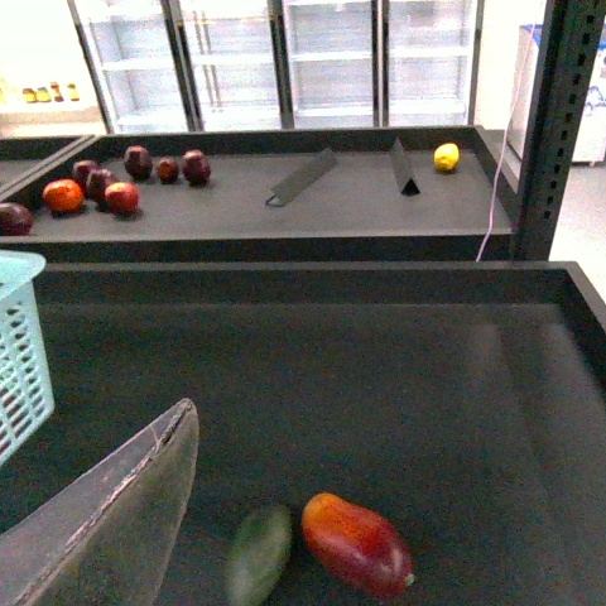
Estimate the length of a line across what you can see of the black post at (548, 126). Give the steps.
True size ~ 6.9 cm
Endpoints: (529, 122), (577, 133)
Size in pixels = sqrt((577 - 529)**2 + (133 - 122)**2) = 49 px
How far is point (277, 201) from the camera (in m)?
1.216
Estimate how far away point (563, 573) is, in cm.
46.5
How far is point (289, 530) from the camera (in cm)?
47.2
